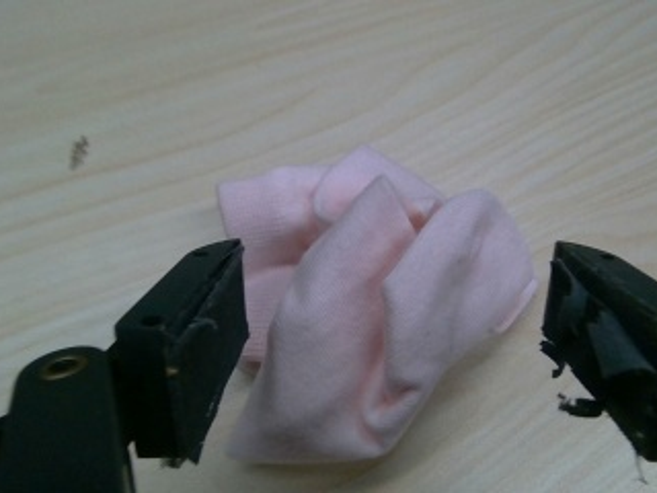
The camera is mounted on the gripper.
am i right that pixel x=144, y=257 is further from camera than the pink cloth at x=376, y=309 yep
